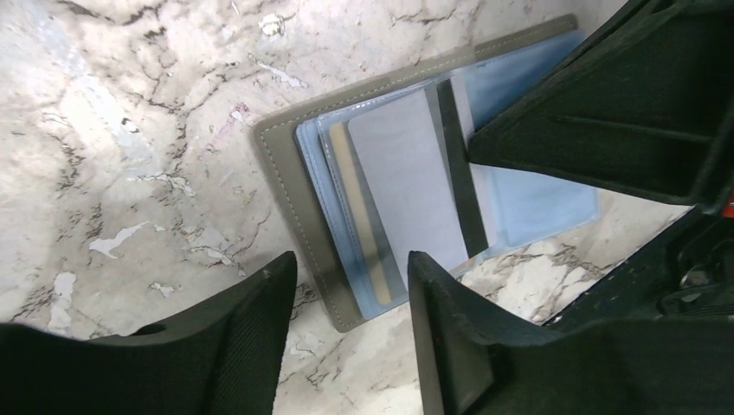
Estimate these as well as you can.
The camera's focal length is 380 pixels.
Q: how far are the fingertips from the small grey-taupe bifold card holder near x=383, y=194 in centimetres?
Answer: About 3.3 cm.
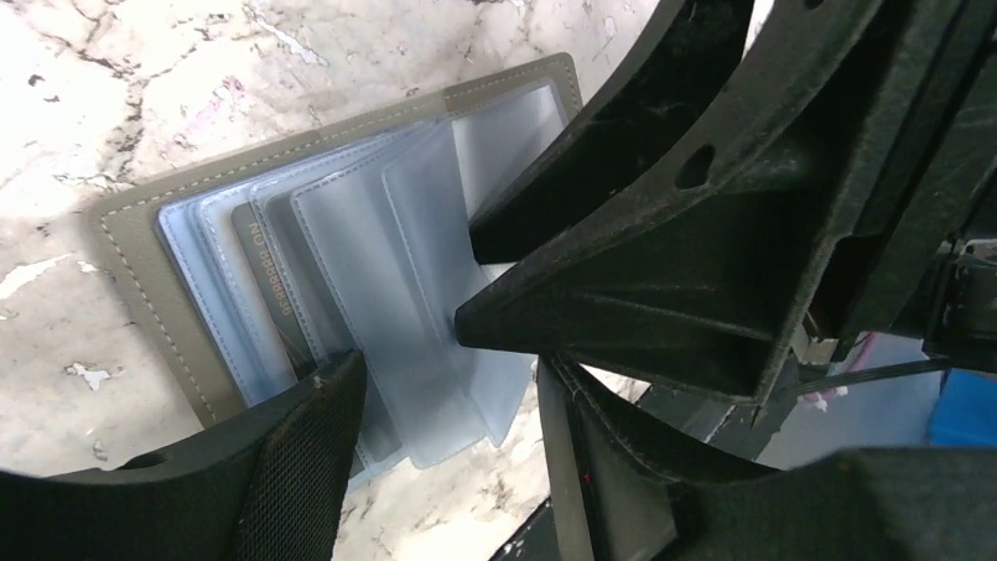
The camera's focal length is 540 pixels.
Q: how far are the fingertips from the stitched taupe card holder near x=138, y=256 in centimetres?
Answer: About 8.1 cm.
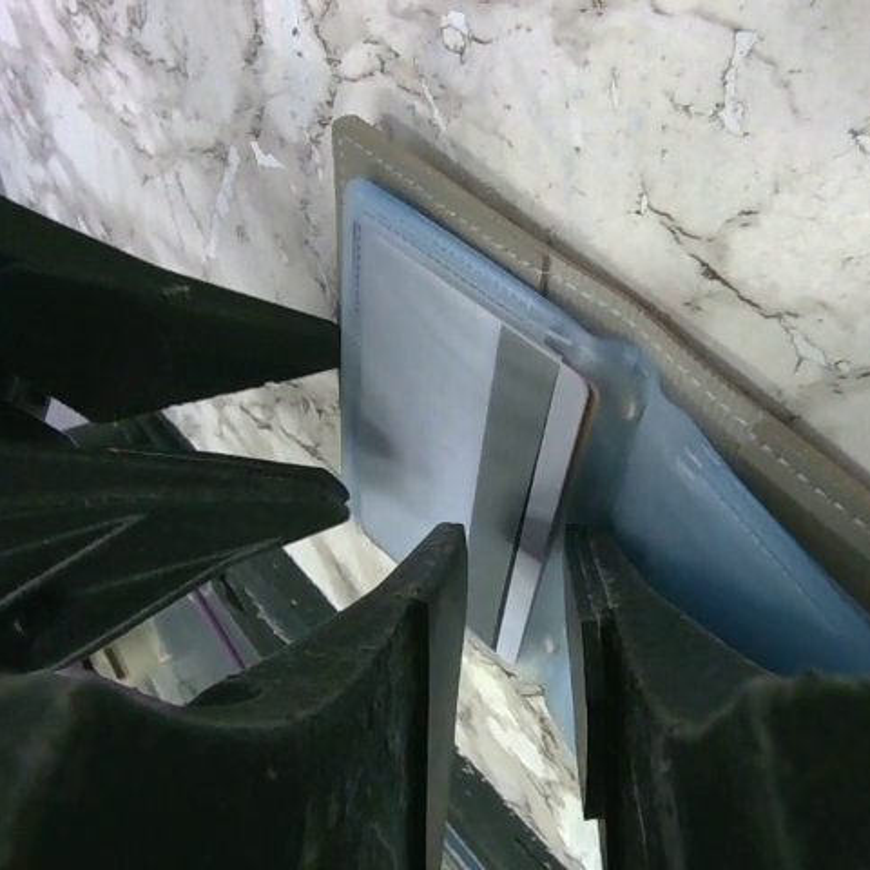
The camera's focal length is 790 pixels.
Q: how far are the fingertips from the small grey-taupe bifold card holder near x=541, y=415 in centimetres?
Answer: About 2.7 cm.
